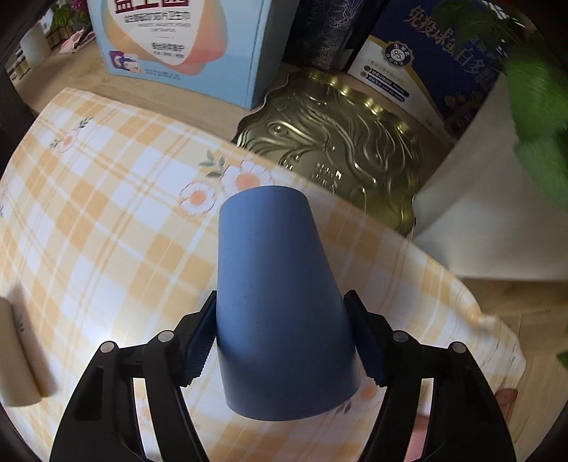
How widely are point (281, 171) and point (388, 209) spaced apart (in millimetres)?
120

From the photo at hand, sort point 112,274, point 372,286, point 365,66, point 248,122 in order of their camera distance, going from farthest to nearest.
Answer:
1. point 365,66
2. point 248,122
3. point 372,286
4. point 112,274

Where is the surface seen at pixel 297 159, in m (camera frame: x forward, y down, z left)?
(0.201, -0.074, -0.014)

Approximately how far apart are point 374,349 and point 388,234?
0.398 ft

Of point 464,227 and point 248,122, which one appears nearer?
point 464,227

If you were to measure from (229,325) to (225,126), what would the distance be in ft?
0.608

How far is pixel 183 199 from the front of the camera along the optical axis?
14.4 cm

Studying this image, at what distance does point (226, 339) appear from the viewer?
0.278 ft

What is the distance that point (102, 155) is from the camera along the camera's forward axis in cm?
13.5

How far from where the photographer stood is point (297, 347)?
7.5cm

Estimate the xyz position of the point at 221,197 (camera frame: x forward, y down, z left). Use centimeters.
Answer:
(15.1, -2.8, 4.4)

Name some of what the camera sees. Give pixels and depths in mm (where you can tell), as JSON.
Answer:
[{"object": "matte blue tapered plastic cup", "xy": [280, 302], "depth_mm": 85}, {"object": "pale blue carton", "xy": [184, 46]}, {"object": "dark blue printed box", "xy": [436, 71]}, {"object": "embossed gold metal tin", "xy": [340, 142], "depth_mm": 219}, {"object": "yellow-and-white checked floral cloth", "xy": [106, 213], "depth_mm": 128}]

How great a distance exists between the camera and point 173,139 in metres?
0.153

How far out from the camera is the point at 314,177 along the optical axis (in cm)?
19.9

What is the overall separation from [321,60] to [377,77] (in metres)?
0.088

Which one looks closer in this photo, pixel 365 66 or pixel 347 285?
pixel 347 285

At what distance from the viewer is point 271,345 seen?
0.076 metres

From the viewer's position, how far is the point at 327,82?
0.792 feet
